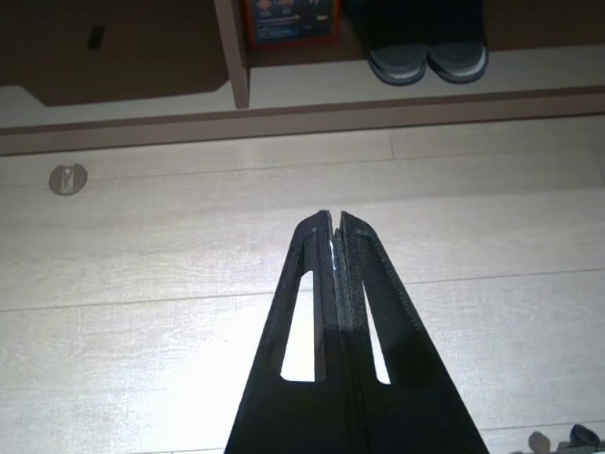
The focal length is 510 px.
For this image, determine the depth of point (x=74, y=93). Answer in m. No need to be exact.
0.74 m
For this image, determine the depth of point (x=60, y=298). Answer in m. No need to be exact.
0.69 m
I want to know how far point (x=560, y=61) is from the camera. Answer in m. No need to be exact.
0.76 m
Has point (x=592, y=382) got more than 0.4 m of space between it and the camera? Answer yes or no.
yes
